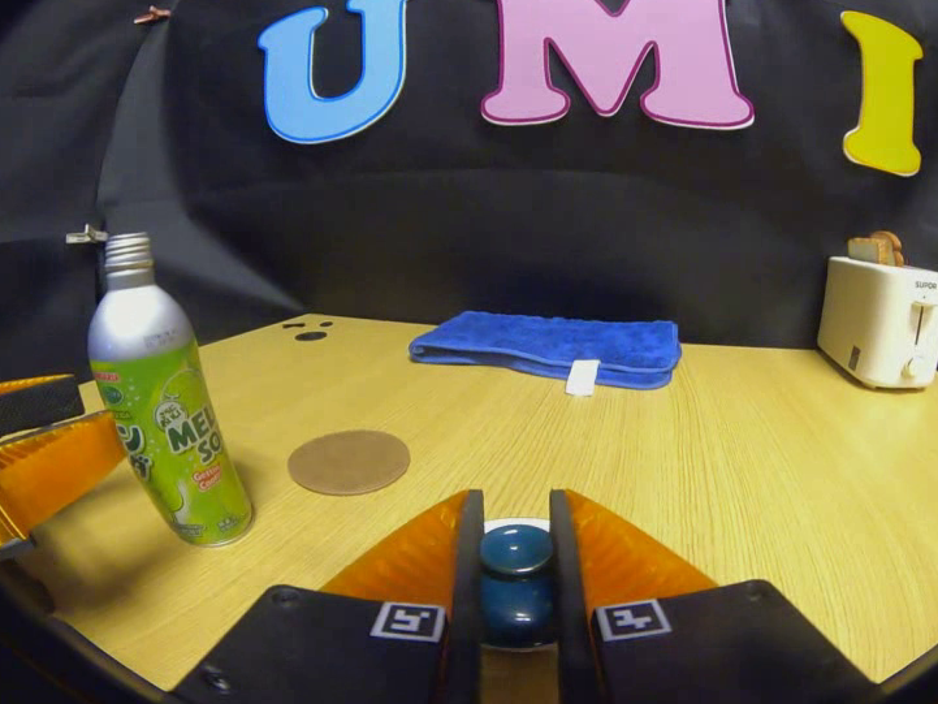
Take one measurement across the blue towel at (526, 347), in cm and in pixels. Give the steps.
Physical size ~ 37.3 cm
Edges: (413, 342), (678, 356)
Size in the image = sqrt((678 - 413)**2 + (356 - 342)**2) = 265 px
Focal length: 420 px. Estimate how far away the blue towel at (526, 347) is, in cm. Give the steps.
Depth = focal length * physical size / size in the image = 420 * 37.3 / 265 = 59.1 cm
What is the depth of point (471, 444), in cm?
34.0
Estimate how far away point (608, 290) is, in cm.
63.2
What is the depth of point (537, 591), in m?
0.088
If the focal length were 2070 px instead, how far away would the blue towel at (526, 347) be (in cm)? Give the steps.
Depth = focal length * physical size / size in the image = 2070 * 37.3 / 265 = 291.4 cm
